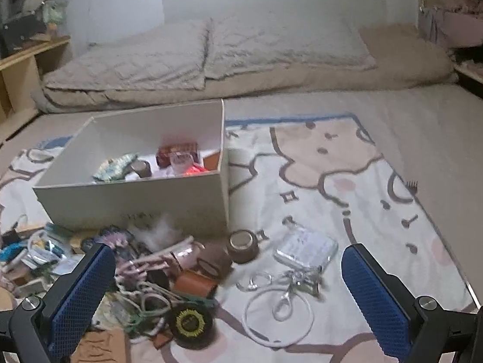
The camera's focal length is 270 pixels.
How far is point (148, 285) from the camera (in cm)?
26.5
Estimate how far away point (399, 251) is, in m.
0.30
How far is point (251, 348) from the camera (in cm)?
23.4
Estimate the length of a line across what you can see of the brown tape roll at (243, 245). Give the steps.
True size ≈ 4.6 cm
Edge pixels: (240, 229), (245, 263)
Size in the image = √((245 - 240)² + (263 - 229)²) = 34 px
